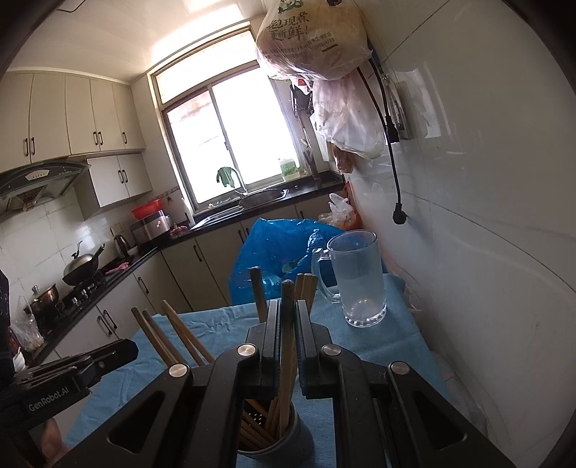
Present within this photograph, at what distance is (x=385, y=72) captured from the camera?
0.301 m

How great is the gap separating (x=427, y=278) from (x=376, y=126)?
15.11 inches

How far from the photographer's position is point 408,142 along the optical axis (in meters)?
0.360

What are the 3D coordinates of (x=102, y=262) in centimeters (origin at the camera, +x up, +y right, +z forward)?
(-10.9, -155.8, 141.6)

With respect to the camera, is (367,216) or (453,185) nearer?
(453,185)

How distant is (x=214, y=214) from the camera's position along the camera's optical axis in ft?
6.101

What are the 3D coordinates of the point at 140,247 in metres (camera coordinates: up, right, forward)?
(0.013, -1.199, 1.565)

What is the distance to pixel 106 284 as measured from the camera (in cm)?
100.0

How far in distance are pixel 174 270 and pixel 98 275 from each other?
0.638 meters

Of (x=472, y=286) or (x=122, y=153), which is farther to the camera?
(x=122, y=153)

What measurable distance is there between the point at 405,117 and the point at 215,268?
1.506m

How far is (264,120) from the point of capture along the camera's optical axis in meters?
1.727

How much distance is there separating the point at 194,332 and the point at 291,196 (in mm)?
1096

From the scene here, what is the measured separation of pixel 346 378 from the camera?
6.3cm

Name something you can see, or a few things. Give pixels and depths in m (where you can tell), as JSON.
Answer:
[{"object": "grey holder", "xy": [288, 441]}, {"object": "plug", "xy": [397, 215], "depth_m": 0.498}]

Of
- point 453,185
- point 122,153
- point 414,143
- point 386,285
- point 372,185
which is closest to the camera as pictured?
point 453,185

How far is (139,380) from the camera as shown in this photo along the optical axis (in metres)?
0.344

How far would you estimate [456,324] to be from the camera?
0.328 m
